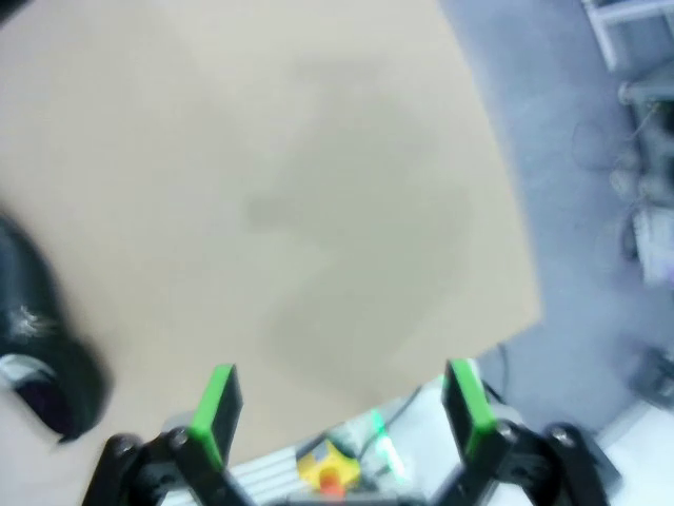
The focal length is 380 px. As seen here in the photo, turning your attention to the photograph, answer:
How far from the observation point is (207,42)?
290 millimetres

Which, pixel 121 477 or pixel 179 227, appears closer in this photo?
pixel 121 477

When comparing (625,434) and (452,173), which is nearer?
(452,173)

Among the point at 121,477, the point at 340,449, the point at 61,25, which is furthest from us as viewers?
the point at 340,449

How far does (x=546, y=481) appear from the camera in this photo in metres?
0.080

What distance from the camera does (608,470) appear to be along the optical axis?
166.5cm

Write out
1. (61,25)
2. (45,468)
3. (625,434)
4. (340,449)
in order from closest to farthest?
(61,25) < (45,468) < (340,449) < (625,434)

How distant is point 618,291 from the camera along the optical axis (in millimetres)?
1715

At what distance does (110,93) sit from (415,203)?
1.026ft

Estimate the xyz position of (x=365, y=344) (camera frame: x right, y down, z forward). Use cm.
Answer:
(3.2, 9.1, 40.6)

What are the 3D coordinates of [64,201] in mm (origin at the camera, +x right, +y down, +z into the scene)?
(-257, -55, 297)

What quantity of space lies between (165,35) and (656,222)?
234.6 cm

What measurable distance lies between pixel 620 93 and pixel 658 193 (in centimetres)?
54.4

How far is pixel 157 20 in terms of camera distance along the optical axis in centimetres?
27.3

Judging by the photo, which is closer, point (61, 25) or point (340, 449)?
point (61, 25)

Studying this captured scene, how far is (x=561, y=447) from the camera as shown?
7.9 cm

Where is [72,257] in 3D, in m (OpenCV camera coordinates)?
(-0.257, -0.002, 0.313)

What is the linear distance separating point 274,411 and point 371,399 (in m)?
0.114

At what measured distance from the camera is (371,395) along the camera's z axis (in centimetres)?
42.9

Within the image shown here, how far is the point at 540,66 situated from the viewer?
50.40 inches

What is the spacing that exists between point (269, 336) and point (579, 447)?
33.2cm

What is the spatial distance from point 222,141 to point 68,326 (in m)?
0.249

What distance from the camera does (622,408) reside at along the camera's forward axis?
2.107 meters
